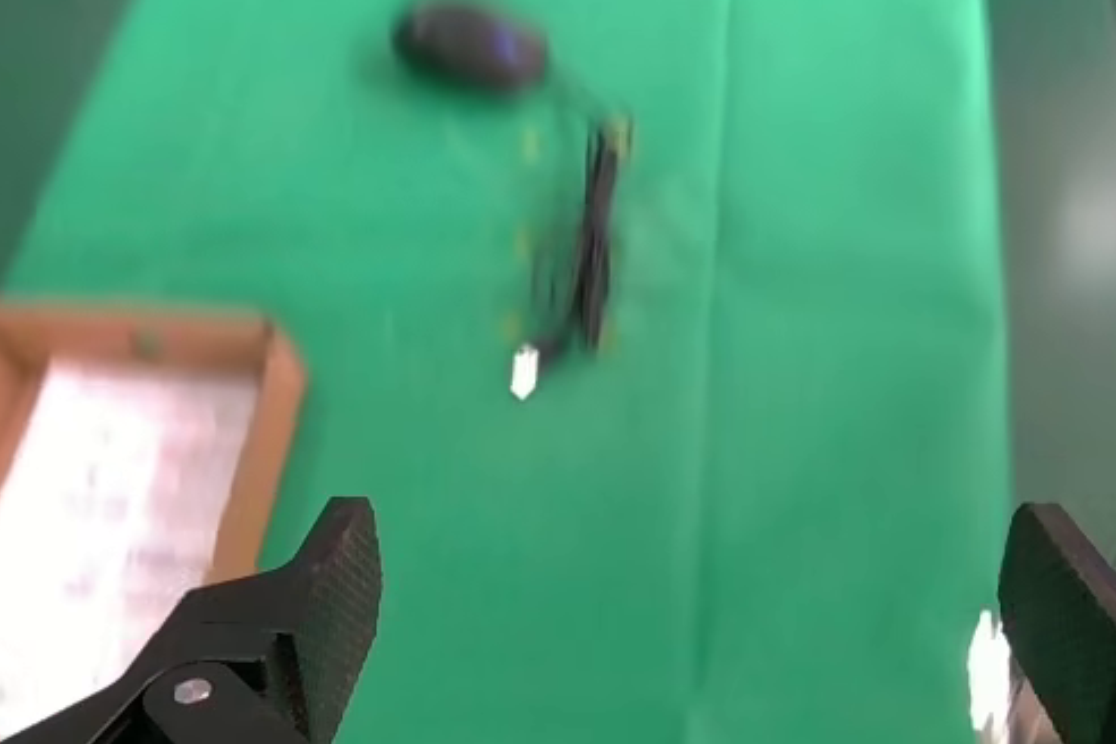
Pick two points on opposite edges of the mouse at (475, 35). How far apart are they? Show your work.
Physical span: about 5.1 cm
Endpoints: (455, 85), (488, 6)
Span in pixels = sqrt((488 - 455)^2 + (85 - 6)^2) = 86 px
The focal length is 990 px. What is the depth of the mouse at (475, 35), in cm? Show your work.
Distance = focal length * physical span / span in pixels = 990 * 5.1 / 86 = 58.7 cm
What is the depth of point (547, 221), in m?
0.555
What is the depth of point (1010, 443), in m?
0.484
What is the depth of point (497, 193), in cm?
56.5
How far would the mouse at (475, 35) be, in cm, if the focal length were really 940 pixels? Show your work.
Distance = focal length * physical span / span in pixels = 940 * 5.1 / 86 = 55.7 cm
